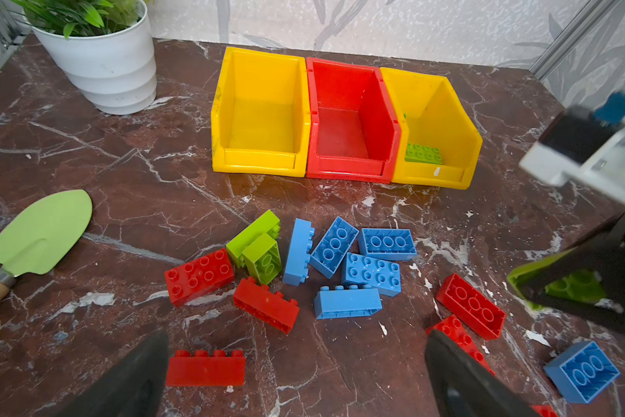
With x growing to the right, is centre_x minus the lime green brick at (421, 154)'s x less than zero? yes
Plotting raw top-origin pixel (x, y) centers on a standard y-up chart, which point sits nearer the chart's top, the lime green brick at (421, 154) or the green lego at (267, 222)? the green lego
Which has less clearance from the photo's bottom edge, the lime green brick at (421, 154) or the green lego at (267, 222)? the green lego
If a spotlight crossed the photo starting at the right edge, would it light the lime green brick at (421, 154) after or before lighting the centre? before
